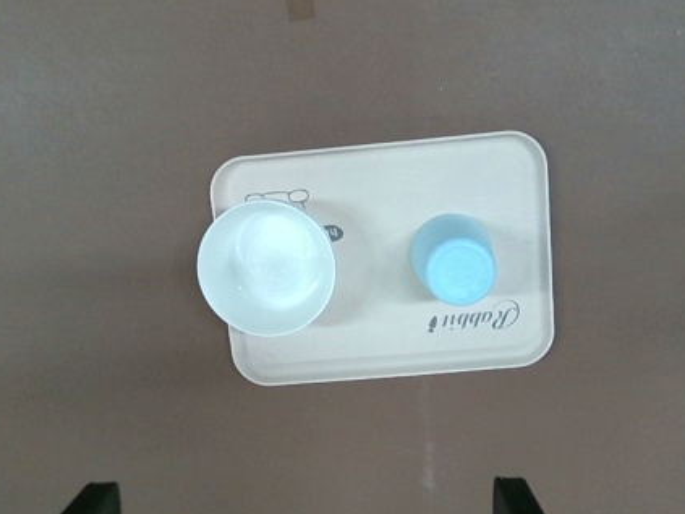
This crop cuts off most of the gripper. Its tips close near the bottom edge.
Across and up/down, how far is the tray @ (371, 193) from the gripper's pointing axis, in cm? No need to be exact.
3 to the right / 8 up
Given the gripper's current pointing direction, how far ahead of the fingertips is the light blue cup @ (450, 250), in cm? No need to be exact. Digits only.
34
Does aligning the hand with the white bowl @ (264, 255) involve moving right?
no
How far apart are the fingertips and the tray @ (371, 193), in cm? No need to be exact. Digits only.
43
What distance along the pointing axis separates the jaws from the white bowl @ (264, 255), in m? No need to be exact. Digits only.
0.41
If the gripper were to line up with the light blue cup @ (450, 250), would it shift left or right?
right
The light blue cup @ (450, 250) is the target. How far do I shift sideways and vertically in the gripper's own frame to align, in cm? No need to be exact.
9 to the right / 4 up
